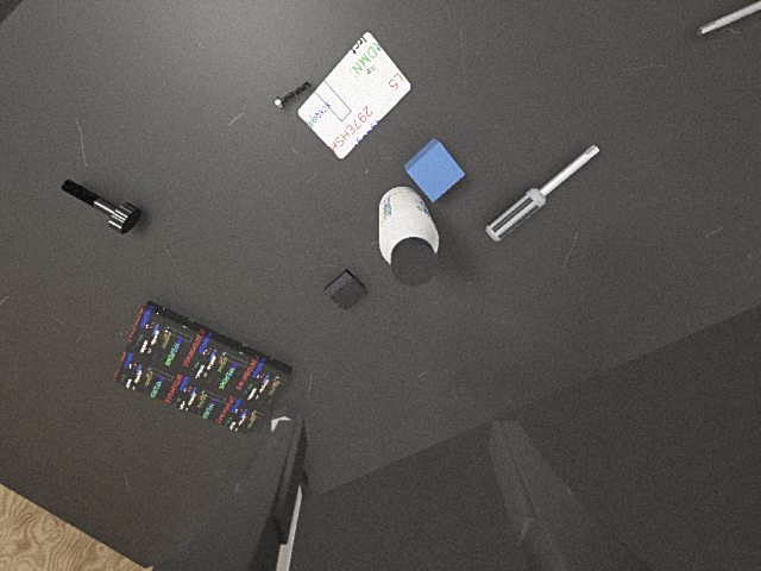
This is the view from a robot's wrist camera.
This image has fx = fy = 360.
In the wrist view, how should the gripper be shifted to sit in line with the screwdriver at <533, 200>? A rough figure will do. 13 centimeters to the right and 0 centimeters up.
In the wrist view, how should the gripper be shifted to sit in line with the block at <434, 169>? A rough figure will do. 4 centimeters to the right and 3 centimeters up.
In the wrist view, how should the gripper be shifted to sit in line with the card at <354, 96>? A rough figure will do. 3 centimeters to the left and 9 centimeters up.
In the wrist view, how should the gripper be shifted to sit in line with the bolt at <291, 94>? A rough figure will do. 8 centimeters to the left and 9 centimeters up.
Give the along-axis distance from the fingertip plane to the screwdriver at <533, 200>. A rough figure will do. Approx. 25 centimeters.
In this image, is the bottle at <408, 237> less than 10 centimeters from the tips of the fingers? no
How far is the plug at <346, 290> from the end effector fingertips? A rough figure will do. 27 centimeters, roughly.
